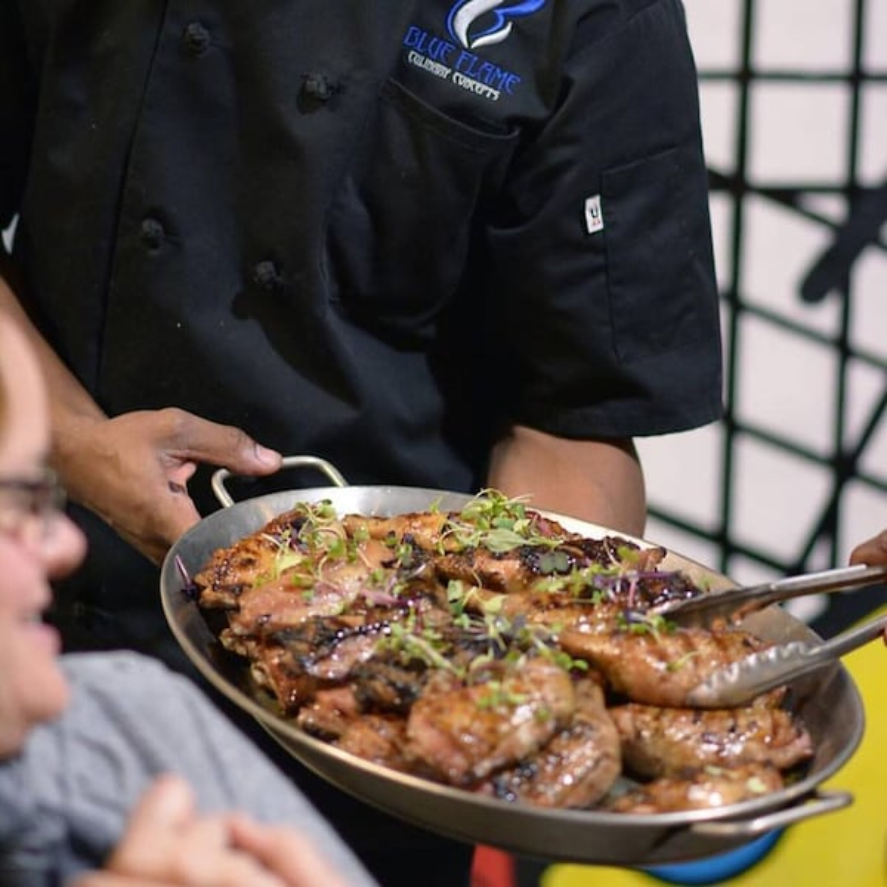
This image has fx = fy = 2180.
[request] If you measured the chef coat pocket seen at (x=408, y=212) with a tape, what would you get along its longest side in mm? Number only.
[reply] 149
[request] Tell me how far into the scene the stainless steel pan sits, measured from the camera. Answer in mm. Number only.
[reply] 1030
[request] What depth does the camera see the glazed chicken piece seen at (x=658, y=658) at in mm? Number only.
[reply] 1187
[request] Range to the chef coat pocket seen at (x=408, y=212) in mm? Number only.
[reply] 1441
